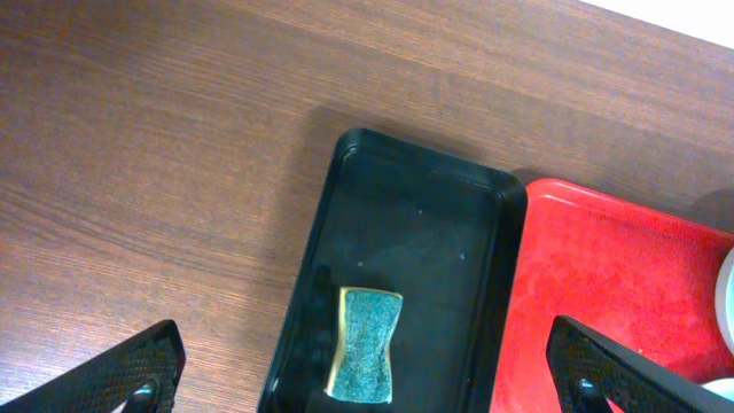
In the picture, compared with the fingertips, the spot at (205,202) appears higher.
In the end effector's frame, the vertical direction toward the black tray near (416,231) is down.
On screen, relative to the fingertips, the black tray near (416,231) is higher.
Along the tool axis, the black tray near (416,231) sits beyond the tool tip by 24.9 centimeters.
